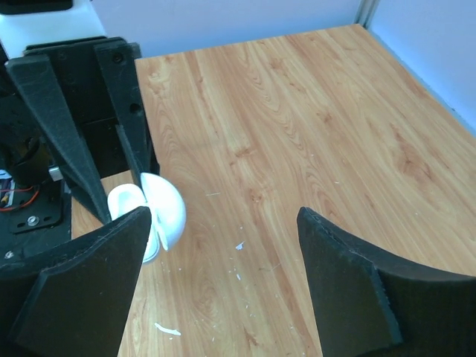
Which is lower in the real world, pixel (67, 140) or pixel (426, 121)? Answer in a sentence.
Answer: Pixel (426, 121) is lower.
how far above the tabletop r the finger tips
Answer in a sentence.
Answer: I'd estimate 10.1 in.
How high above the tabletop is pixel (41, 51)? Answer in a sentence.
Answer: Its height is 11.5 in.
